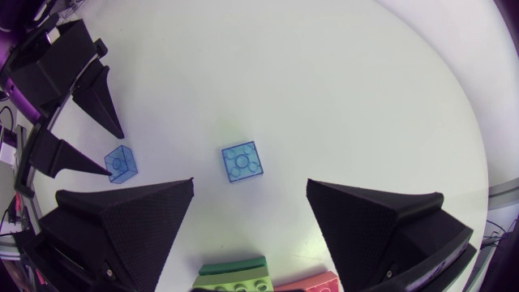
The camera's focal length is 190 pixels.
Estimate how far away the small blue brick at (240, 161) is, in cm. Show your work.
Actual size ≈ 3.0 cm
Edges: (225, 166), (258, 157)
Size in the image = √((258 − 225)² + (166 − 157)²) = 34 px
Distance from the camera = focal length × actual size ÷ size in the image = 190 × 3.0 ÷ 34 = 16.8 cm
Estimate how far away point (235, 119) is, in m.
0.195
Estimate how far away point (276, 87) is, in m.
0.207
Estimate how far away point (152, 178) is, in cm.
17.5
